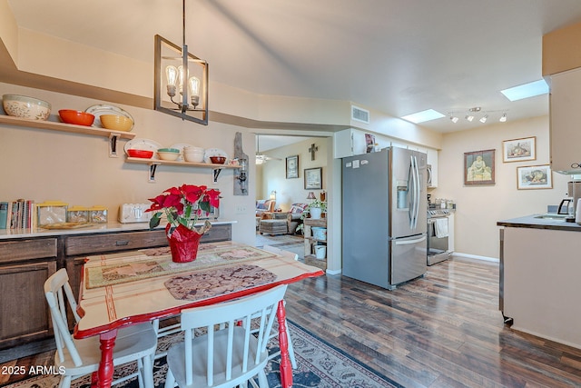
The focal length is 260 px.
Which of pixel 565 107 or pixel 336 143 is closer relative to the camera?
pixel 565 107

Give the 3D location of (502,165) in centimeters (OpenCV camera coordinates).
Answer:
(388, -52, 475)

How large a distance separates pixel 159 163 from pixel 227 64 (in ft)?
4.09

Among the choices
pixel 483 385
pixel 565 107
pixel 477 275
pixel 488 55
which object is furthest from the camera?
pixel 477 275

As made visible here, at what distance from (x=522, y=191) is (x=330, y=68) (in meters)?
4.21

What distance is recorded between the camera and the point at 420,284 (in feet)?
11.6

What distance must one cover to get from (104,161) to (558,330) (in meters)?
4.38

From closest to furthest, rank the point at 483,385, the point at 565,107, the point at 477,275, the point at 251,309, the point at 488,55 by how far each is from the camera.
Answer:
the point at 251,309 → the point at 483,385 → the point at 565,107 → the point at 488,55 → the point at 477,275

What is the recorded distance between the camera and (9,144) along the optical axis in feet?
7.30

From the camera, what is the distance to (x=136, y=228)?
2318 millimetres

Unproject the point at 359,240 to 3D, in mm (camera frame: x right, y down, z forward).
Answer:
(992, 661, 3707)

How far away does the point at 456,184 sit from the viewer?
537 cm

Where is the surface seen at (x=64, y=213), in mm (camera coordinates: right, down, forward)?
(-2049, 181, 2357)

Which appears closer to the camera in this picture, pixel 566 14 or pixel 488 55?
pixel 566 14

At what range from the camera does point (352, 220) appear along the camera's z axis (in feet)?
12.6

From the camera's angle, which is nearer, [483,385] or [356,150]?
[483,385]

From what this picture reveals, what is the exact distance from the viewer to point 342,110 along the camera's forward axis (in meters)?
3.69

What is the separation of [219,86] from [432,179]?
4.67m

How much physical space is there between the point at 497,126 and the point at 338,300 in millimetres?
4477

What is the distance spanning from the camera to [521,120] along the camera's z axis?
453cm

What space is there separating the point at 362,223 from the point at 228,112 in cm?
232

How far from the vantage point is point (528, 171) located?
4.44m

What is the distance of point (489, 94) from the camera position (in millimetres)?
3434
